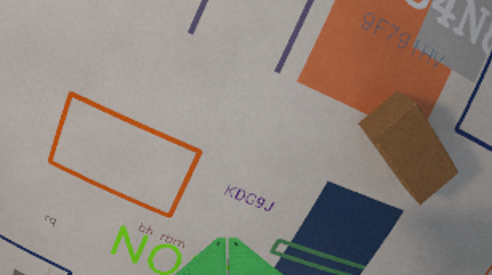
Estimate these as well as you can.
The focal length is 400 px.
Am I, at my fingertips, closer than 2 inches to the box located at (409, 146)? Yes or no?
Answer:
no
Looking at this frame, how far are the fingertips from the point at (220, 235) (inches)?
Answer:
4.5
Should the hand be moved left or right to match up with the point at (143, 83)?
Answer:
left
